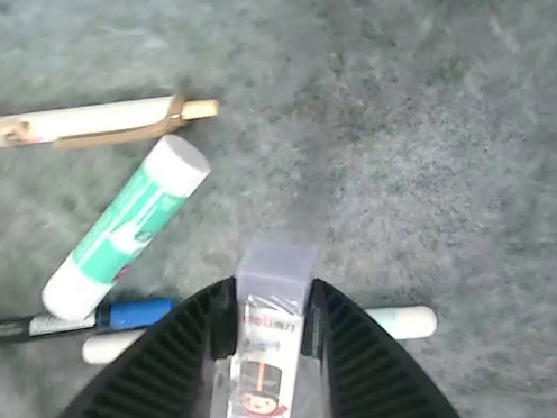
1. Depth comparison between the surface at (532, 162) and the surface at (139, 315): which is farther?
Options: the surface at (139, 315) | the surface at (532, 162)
the surface at (139, 315)
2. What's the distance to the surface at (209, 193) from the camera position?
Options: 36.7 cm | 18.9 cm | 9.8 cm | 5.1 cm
18.9 cm
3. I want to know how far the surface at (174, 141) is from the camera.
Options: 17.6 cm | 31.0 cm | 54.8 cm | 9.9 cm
17.6 cm
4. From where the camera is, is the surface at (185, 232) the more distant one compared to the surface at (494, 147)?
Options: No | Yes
Yes
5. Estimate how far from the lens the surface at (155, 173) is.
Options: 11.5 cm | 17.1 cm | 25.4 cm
17.1 cm
